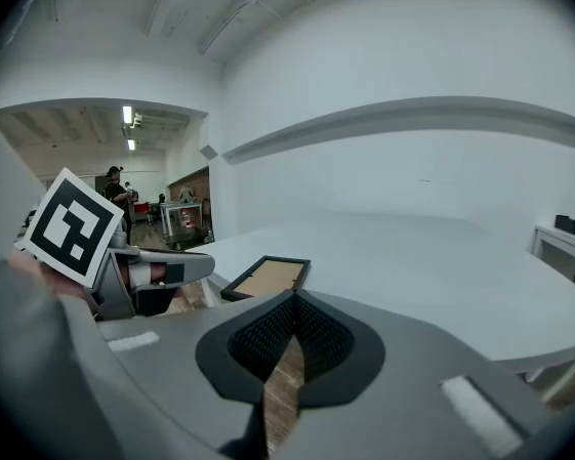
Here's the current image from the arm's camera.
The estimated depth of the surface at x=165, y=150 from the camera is 461 cm.
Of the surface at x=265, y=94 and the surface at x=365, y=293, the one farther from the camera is the surface at x=265, y=94.
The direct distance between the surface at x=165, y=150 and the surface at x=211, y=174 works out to 487 cm.
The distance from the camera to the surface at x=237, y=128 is 152 cm.
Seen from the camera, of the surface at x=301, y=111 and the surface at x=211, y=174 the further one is the surface at x=211, y=174.
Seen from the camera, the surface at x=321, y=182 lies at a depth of 116 cm.
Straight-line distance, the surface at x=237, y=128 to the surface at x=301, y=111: 91 cm.
